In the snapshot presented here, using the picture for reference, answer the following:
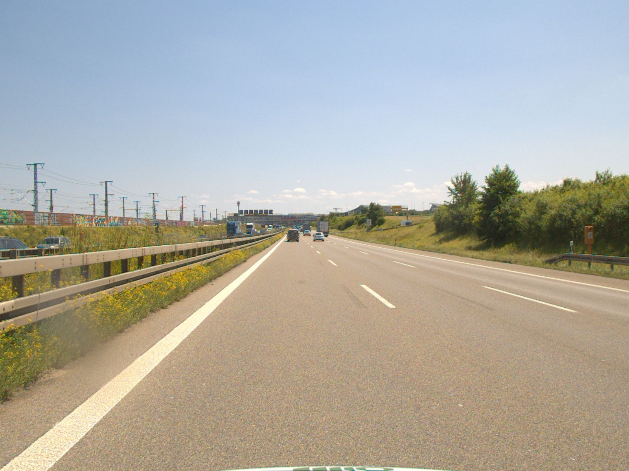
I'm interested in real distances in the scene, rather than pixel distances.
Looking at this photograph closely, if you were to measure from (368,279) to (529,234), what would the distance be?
37.7 metres

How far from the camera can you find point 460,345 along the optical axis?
346 inches

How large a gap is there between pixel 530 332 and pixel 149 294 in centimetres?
651

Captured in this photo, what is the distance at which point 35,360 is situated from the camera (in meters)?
6.47

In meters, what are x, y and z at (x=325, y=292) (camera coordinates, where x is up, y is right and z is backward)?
(-1.39, 0.27, -16.32)

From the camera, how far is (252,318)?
11.2 metres

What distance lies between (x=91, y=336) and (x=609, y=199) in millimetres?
41114

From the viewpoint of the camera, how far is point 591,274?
25.1 m

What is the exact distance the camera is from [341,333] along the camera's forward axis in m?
9.71

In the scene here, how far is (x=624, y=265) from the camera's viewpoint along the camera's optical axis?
26.0m

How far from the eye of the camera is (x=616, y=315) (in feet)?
40.3

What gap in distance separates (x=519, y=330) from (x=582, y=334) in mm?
936

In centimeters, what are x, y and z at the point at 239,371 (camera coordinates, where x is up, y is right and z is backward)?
(-143, -82, -699)

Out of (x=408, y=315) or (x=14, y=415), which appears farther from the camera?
(x=408, y=315)

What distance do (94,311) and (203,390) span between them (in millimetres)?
3126

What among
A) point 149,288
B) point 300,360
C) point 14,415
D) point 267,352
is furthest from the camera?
point 149,288

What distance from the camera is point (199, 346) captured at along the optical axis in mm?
8400

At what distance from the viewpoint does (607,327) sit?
34.8 feet

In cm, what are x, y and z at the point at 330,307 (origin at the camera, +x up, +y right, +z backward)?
(-141, 34, -1304)

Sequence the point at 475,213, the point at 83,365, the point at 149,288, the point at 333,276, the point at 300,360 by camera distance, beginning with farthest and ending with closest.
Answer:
the point at 475,213
the point at 333,276
the point at 149,288
the point at 300,360
the point at 83,365

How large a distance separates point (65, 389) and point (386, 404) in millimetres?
3065

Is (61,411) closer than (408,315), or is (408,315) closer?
(61,411)

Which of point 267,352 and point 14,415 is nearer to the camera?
point 14,415
